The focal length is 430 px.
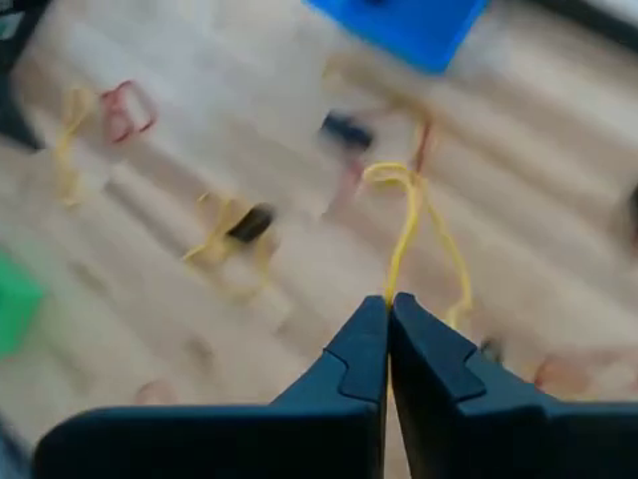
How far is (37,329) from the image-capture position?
0.559 m

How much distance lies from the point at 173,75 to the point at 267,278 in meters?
0.263

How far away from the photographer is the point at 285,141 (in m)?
0.457

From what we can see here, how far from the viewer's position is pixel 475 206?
0.389 metres

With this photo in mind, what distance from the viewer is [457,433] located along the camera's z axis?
0.056 m

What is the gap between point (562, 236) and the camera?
1.190ft

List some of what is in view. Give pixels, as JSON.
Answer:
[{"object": "yellow rubber band", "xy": [412, 220]}]

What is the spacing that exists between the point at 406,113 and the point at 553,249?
18.6 centimetres

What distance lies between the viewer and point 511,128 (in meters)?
0.382

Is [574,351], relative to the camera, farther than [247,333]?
No

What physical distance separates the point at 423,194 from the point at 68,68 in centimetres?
47.7

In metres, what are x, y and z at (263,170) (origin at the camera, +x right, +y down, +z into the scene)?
(-0.058, -0.073, 0.464)

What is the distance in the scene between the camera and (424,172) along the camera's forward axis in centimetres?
40.6

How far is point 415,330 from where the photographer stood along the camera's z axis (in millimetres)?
80

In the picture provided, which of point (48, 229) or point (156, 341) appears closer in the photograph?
point (156, 341)

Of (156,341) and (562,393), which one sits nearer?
(562,393)

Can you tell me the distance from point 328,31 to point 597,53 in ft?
0.837

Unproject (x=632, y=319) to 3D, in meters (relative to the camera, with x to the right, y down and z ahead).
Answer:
(0.264, 0.068, 0.341)
